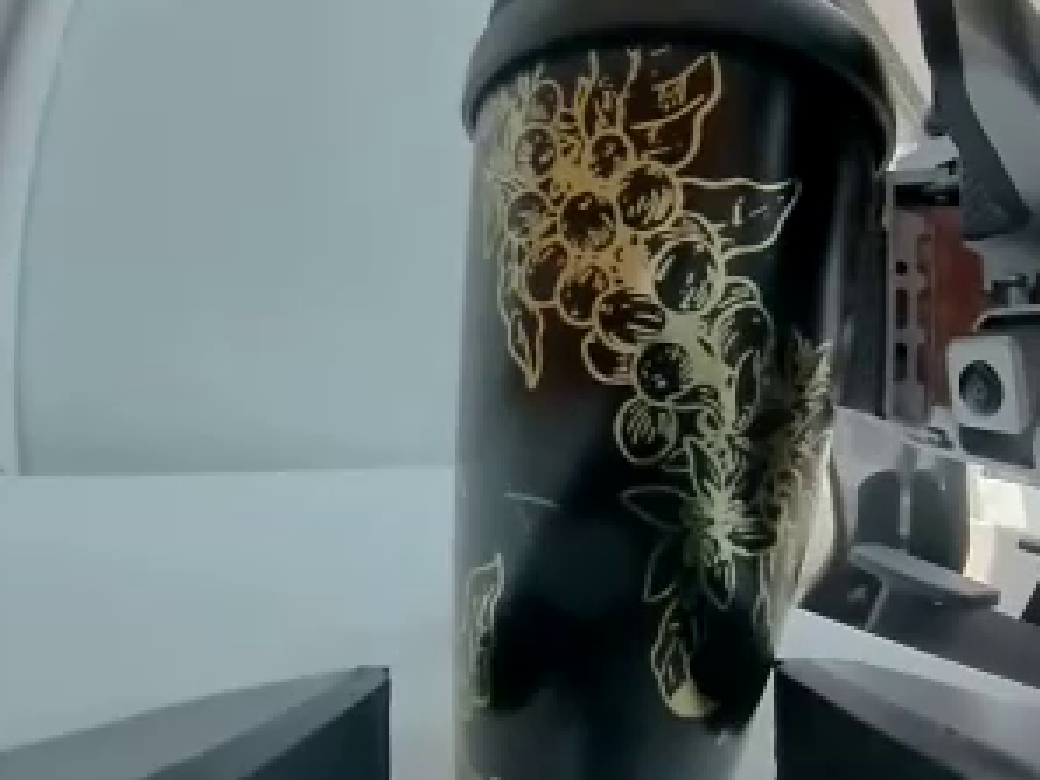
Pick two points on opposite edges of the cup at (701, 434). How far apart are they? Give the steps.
Physical size: about 5.7 cm
Endpoints: (460, 430), (832, 437)
Size in pixels = sqrt((832 - 460)^2 + (437 - 430)^2) = 372 px
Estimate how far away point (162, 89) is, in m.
0.34
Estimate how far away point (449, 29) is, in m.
0.50
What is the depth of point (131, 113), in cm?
33.0
